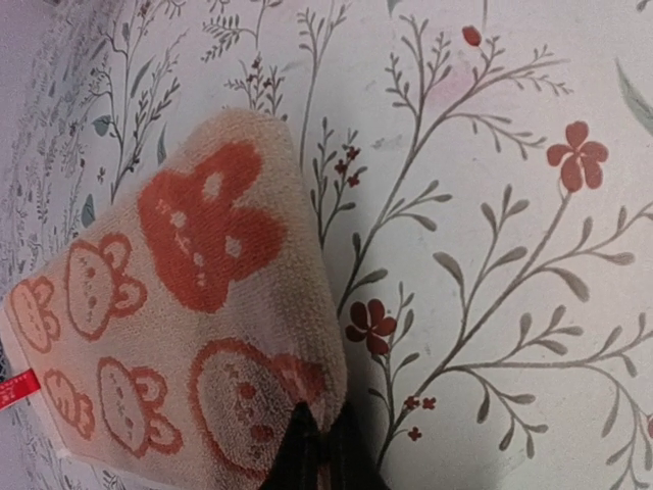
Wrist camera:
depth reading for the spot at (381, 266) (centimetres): 9.5
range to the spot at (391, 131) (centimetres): 9.7
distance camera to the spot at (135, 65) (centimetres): 17.5
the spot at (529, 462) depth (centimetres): 6.9
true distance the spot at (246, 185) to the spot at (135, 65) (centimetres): 15.0
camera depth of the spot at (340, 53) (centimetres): 10.8
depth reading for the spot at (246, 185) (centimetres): 10.2
